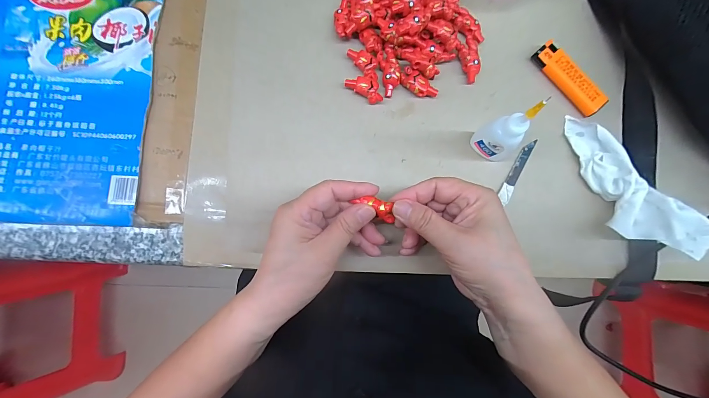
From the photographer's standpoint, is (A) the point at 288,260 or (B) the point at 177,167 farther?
(B) the point at 177,167

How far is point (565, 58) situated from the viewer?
0.947 ft

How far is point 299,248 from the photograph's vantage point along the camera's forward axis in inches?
8.62

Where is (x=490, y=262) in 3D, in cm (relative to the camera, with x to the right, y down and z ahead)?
(9.4, 4.4, 20.8)

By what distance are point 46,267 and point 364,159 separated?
3.059ft

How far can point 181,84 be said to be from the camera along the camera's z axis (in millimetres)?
293

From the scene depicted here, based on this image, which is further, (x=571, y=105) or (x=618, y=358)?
(x=618, y=358)

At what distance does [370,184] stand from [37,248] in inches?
12.12

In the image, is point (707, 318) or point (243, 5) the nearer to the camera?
point (243, 5)

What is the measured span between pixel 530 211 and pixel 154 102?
1.213ft

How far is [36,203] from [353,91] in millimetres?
301

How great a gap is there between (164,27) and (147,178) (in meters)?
0.152

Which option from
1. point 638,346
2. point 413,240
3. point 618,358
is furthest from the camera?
point 618,358

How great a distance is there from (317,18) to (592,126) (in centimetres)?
28.1

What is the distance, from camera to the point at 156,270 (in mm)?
1068

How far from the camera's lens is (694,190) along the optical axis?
0.988 feet

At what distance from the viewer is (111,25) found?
0.968 ft

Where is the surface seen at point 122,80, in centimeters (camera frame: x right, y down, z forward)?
(-22.1, -11.3, 28.9)

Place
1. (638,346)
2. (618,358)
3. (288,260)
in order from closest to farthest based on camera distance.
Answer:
1. (288,260)
2. (638,346)
3. (618,358)

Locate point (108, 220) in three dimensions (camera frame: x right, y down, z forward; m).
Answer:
(-0.219, 0.019, 0.270)

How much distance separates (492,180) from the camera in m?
0.286

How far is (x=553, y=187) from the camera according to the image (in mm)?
284

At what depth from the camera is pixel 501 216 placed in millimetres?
220
